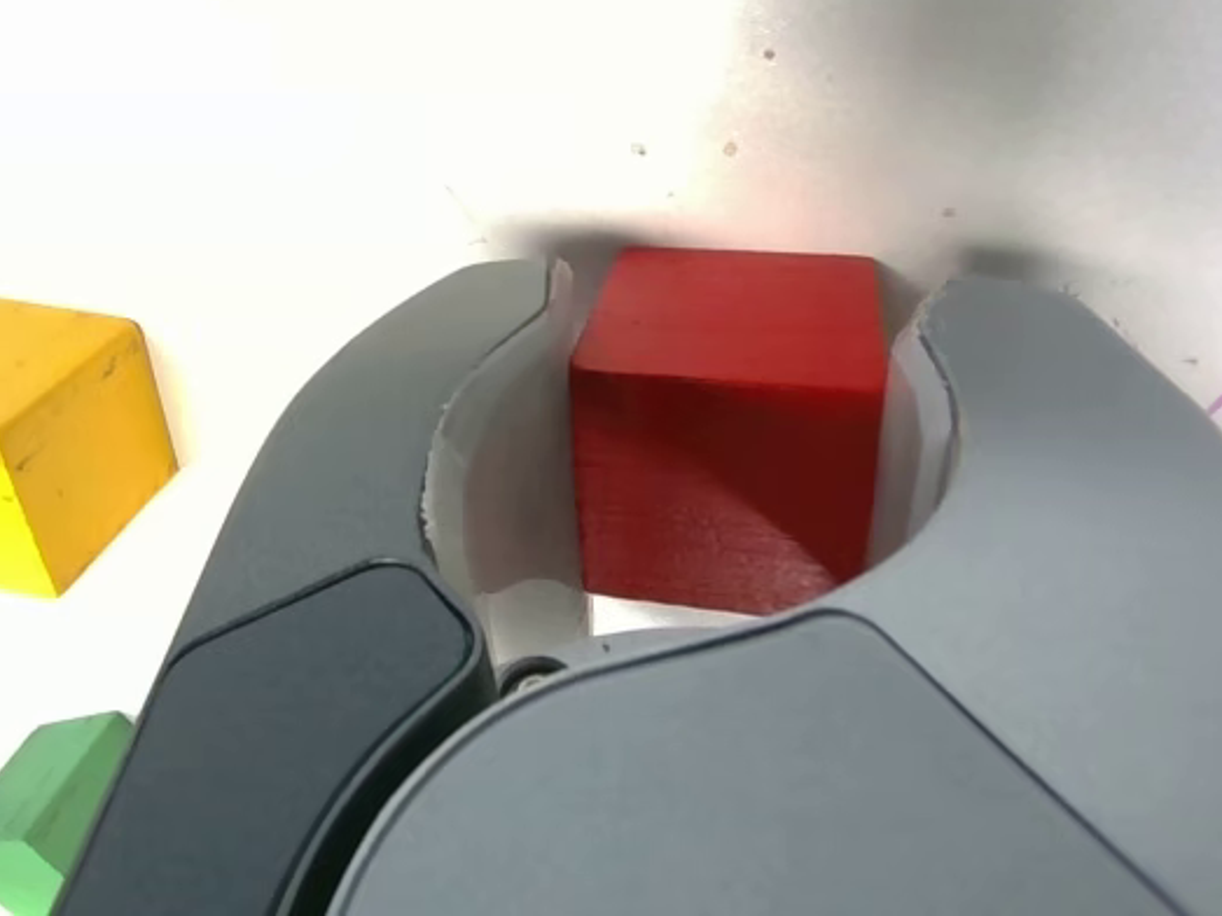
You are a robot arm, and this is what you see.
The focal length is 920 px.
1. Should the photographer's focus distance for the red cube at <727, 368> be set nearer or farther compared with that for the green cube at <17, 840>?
nearer
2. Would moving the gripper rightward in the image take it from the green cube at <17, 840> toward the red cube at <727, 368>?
yes
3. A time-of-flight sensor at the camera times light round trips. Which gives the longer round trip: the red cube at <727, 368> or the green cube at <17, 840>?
the green cube
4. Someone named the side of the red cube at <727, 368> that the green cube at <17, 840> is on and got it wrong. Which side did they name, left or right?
right
